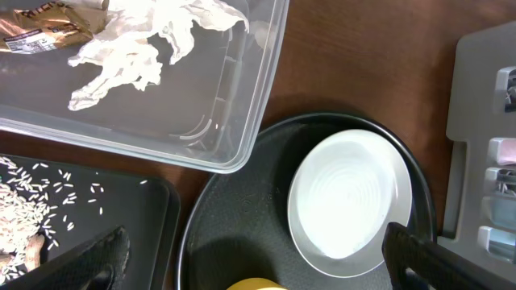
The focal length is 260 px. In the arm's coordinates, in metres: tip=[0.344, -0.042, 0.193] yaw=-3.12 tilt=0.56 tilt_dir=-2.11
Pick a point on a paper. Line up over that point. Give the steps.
Paper: at (118, 51)
Going straight down, the gripper lands at: (199, 177)
Error right in the picture: about -0.075 m
Error up in the picture: about 0.117 m
Picture right, in the arm's axes = (cos(yaw), sin(yaw)) = (cos(-3.12), sin(-3.12)) = (-1.000, -0.022)
Picture up, in the arm's axes = (-sin(yaw), cos(yaw)) = (0.022, -1.000)
Move = error right * picture right + error up * picture up = -0.075 * (-1.000, -0.022) + 0.117 * (0.022, -1.000) = (0.078, -0.115) m
New position = tip + move = (0.344, -0.042) + (0.078, -0.115) = (0.422, -0.157) m
Length of the move = sqrt(0.078^2 + (-0.115)^2) = 0.139 m
Lined up before moving (within 0.02 m)? 0.139 >= 0.02, so no
